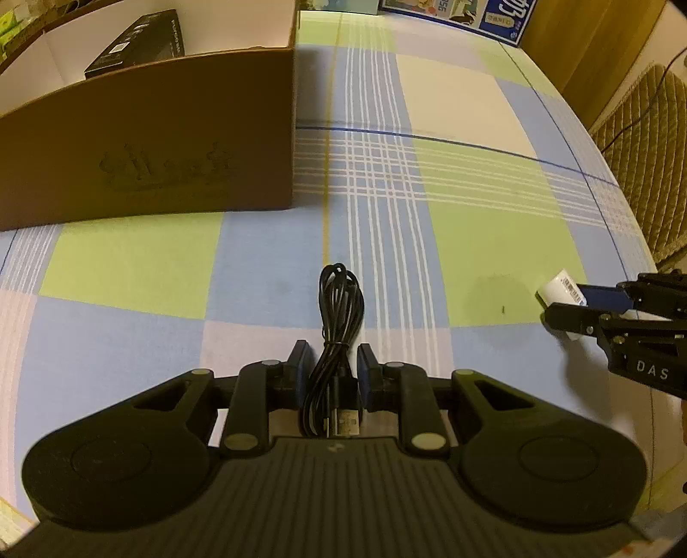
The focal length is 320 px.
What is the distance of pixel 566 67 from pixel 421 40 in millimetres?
527

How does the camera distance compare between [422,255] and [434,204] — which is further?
[434,204]

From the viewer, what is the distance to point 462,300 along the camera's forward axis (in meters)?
0.20

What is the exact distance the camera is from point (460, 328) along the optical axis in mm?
187

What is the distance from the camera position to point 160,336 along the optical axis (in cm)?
16.7

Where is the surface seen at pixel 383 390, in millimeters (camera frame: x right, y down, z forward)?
(15, 38, 98)

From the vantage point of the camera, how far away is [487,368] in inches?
6.96

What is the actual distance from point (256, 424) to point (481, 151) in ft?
0.97

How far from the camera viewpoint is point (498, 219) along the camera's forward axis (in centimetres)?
23.2

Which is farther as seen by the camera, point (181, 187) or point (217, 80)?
point (181, 187)

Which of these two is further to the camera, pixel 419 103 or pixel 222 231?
pixel 419 103

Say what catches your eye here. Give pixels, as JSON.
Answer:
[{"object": "coiled black cable", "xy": [337, 326]}]

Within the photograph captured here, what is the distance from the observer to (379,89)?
293 millimetres

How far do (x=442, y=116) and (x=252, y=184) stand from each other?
213 mm

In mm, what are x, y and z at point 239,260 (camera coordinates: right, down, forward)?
(-60, -7, 194)

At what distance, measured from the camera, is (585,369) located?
180 millimetres

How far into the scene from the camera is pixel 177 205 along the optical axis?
19.7 cm

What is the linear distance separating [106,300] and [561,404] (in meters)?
0.32
